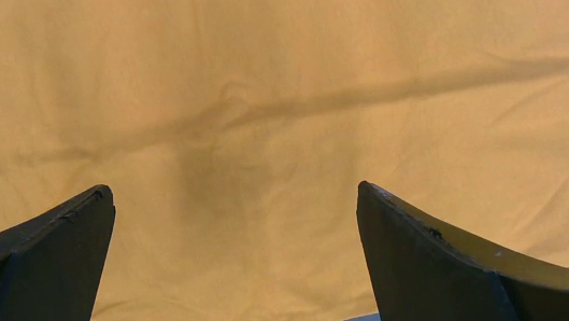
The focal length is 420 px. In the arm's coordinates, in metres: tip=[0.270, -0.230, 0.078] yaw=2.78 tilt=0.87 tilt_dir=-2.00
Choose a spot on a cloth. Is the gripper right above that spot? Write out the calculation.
Cloth: pixel (228, 53)
Going straight down, the gripper lands at: (224, 179)
Gap right in the picture ≈ 0.003 m
Gap up in the picture ≈ 0.063 m
Picture right, in the arm's axes = (cos(yaw), sin(yaw)) = (cos(2.78), sin(2.78)) = (-0.935, 0.354)
Picture up, in the arm's axes = (-sin(yaw), cos(yaw)) = (-0.354, -0.935)
Move = gap right · picture right + gap up · picture up = 0.003 · (-0.935, 0.354) + 0.063 · (-0.354, -0.935) = (-0.025, -0.058) m
Target = tip + move = (0.270, -0.230) + (-0.025, -0.058) = (0.245, -0.288) m
Length of the move = √((-0.025)² + (-0.058)²) = 0.063 m
Lined up (within 0.02 m)? 0.063 ≥ 0.02, so no
